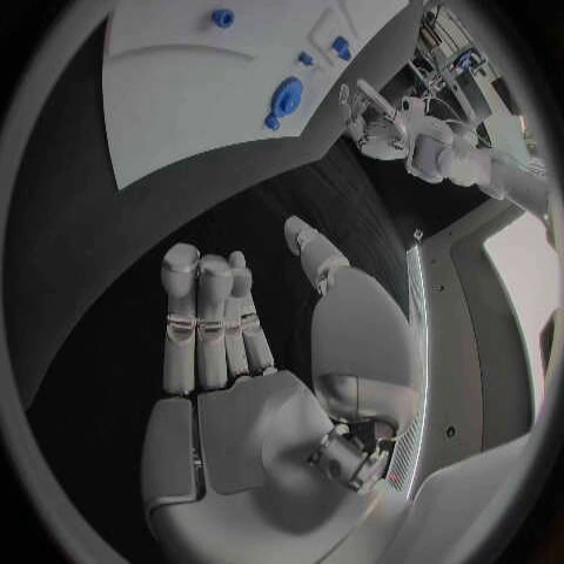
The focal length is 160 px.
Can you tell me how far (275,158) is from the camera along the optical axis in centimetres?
37.1

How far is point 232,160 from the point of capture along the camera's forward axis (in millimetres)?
249

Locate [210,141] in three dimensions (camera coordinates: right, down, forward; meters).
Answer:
(-0.089, -0.150, 0.169)

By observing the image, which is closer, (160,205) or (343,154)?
(160,205)

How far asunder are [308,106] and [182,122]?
0.271 meters

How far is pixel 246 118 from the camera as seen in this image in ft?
0.585

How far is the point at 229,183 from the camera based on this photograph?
0.305m

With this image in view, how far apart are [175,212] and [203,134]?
0.124 m

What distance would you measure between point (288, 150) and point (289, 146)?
19 mm

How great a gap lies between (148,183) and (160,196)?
33 mm

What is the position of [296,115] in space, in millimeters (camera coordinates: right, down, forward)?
(40, -276, 258)

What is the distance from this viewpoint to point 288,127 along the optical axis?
0.911 ft

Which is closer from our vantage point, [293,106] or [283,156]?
[293,106]

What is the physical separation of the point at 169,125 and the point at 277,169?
0.385m

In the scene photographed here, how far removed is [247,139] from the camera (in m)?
0.220

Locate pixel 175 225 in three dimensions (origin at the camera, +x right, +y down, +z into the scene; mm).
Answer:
(-190, -84, 251)

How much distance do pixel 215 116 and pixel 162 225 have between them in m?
0.164

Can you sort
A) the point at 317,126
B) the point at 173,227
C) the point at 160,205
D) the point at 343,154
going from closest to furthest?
the point at 160,205
the point at 173,227
the point at 317,126
the point at 343,154

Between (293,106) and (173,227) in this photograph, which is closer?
(293,106)

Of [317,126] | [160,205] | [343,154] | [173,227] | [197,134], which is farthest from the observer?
[343,154]

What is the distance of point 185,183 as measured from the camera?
0.200 metres

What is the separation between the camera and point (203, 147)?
16.7cm

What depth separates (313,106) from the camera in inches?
10.42
